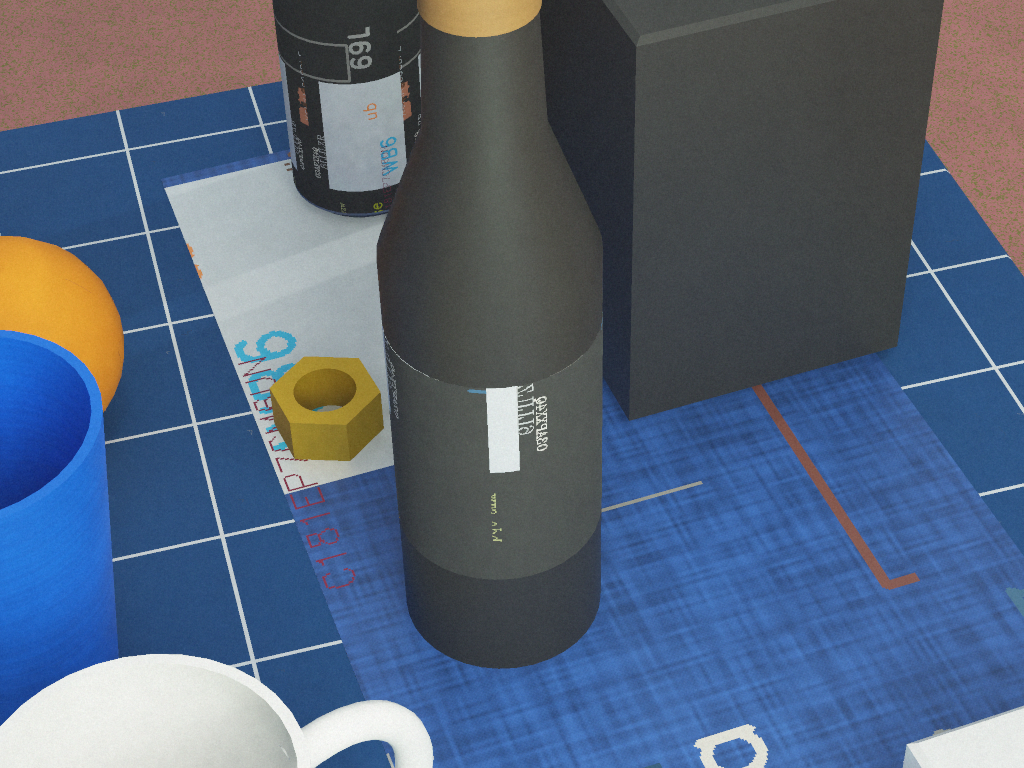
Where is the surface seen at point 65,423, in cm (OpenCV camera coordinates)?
(-12.5, 1.1, 59.5)

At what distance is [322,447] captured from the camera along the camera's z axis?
69.3cm

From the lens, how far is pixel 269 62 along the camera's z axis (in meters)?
2.248

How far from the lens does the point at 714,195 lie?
652 mm

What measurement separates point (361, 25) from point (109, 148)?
0.483 ft

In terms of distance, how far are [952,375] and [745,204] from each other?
0.368 ft

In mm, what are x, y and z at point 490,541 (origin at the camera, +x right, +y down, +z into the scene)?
(-6, 44, 593)

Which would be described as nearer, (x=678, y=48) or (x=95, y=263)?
(x=678, y=48)

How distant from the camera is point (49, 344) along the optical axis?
0.583 meters

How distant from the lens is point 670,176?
64.0cm

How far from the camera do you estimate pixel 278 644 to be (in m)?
0.641

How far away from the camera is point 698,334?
0.689m

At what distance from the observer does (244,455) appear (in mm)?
701

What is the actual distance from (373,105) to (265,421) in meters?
0.123

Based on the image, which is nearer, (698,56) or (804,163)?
(698,56)

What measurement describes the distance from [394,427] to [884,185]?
0.621ft

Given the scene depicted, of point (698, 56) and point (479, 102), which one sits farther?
point (698, 56)
